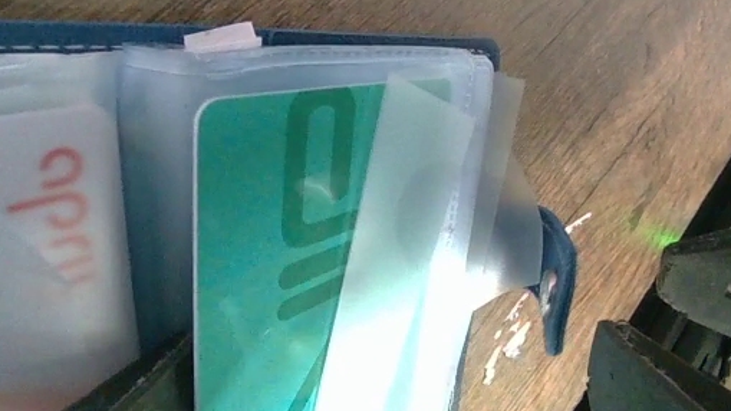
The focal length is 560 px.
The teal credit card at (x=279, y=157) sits 4.3 centimeters from the gripper's fingertips.
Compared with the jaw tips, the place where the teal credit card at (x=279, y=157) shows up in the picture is higher.
